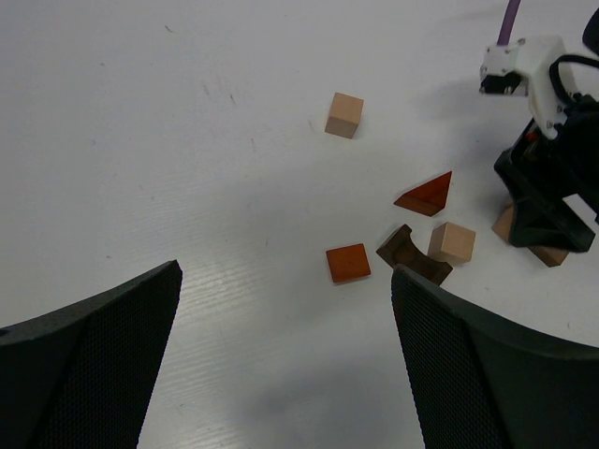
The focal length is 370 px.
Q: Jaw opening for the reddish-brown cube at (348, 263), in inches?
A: 1.5 inches.
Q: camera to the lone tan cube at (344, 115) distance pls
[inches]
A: 14.2 inches.
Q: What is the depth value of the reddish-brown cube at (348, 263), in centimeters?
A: 33.3 centimeters.
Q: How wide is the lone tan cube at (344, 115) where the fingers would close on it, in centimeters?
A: 3.0 centimeters.
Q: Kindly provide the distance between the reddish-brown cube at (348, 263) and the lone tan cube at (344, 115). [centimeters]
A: 14.5 centimeters.
